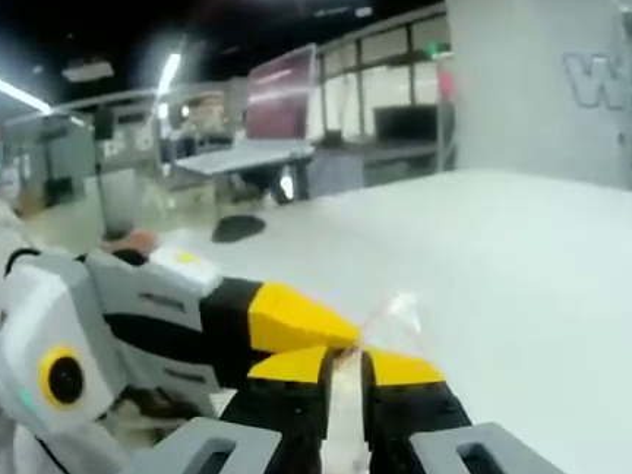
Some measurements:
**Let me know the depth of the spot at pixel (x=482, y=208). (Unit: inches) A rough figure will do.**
The spot at pixel (x=482, y=208) sits about 24 in away.

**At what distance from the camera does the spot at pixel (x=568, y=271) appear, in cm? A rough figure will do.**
31 cm.

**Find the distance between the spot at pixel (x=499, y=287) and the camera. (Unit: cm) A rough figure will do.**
Somewhere near 31 cm.

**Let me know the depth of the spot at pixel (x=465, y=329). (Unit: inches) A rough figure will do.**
Around 10 in.

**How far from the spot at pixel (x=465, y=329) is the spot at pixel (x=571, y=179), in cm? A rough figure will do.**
I'd say 270 cm.

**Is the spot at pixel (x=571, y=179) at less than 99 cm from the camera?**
No

